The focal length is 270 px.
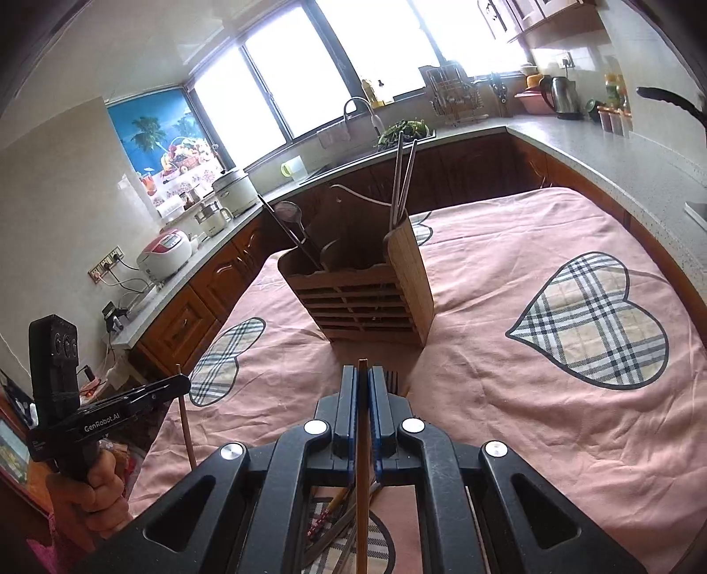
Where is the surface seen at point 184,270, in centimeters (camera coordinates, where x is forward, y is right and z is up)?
(112.6, -85.4, 15.9)

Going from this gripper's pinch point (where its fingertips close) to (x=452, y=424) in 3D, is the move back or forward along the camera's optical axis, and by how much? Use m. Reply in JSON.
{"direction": "forward", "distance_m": 0.088}

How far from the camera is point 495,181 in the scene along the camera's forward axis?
1087 millimetres

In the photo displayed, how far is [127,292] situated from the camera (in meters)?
1.12

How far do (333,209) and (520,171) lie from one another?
1.08 meters

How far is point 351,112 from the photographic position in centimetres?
151.1

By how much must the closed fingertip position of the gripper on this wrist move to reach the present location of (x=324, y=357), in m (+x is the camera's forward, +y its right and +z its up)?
(0.227, -0.047, -0.036)

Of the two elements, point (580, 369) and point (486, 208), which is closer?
point (580, 369)

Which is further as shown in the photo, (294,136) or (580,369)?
(294,136)

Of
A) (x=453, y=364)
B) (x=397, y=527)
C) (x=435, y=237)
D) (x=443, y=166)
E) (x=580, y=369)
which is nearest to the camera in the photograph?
(x=397, y=527)

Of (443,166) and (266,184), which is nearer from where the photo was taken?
(443,166)

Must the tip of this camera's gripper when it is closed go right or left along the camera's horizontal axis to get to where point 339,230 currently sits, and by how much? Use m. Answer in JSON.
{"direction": "left", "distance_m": 0.024}

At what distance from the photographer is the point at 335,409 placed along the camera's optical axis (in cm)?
8.9

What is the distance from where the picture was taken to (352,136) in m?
1.59

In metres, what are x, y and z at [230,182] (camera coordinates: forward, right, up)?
(1.507, -0.837, 0.787)

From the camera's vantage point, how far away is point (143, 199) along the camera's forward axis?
125.9 cm

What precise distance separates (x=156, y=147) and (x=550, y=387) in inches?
96.91

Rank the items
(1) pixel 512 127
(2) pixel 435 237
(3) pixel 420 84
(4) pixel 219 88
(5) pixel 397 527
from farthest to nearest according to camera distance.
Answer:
(4) pixel 219 88 > (3) pixel 420 84 > (1) pixel 512 127 > (2) pixel 435 237 > (5) pixel 397 527

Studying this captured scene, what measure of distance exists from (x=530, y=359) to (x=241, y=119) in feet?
8.46

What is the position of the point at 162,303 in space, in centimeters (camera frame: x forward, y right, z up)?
(91.0, -81.3, -0.1)

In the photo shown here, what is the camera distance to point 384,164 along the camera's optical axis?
119.9cm

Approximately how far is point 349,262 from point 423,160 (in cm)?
110.0

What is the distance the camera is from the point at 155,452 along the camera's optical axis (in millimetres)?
321

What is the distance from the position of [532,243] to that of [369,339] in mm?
286

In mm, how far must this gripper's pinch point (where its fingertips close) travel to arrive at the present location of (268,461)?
72

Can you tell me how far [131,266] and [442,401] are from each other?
67.99 inches

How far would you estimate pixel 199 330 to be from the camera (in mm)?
1070
